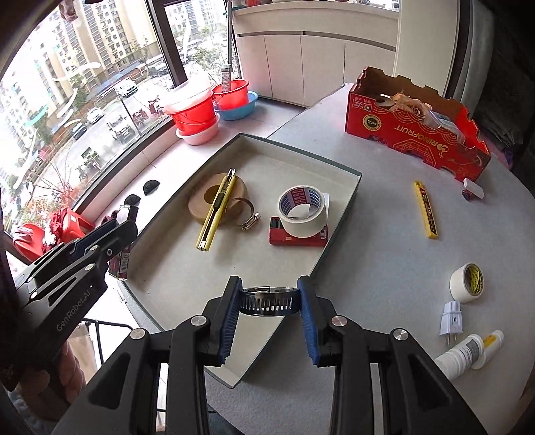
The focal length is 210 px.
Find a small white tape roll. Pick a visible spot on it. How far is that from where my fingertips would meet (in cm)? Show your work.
Where the fingertips would meet: at (271, 285), depth ≈ 12.9 cm
Small white tape roll: at (298, 227), depth ≈ 20.8 cm
Ahead = object depth − fingertip depth = 20.8 − 12.9 = 7.9 cm
Right of the fingertips ≈ 2.7 cm
Down from the fingertips ≈ -3.8 cm
Distance = √(ahead² + right² + down²) = √(7.9² + 2.7² + (-3.8)²) = 9.2 cm
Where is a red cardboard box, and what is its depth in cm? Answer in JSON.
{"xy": [400, 130], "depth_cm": 27.5}
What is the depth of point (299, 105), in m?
1.30
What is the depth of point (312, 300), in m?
0.09
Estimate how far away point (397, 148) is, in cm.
30.8
